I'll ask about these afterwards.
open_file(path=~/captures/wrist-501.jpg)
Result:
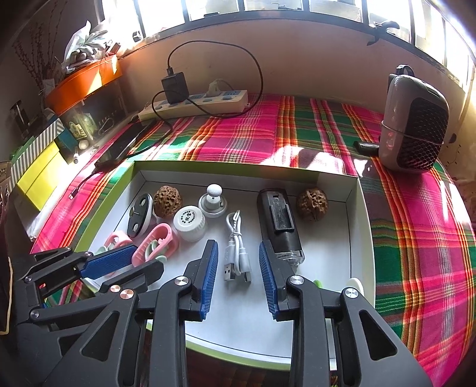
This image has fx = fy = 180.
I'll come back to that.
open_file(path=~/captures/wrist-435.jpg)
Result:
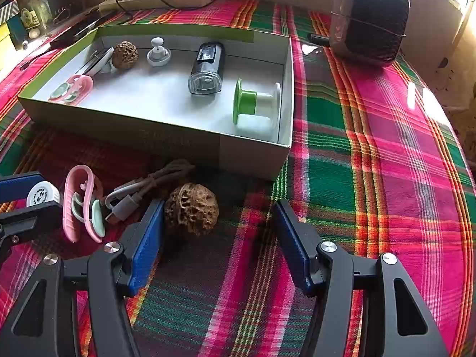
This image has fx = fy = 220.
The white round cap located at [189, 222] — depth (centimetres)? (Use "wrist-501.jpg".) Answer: 14.6 centimetres.
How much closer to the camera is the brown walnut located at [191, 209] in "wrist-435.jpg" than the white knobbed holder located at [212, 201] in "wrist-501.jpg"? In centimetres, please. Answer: 5.3 centimetres.
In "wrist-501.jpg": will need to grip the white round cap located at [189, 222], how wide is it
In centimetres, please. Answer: 2.6 centimetres.
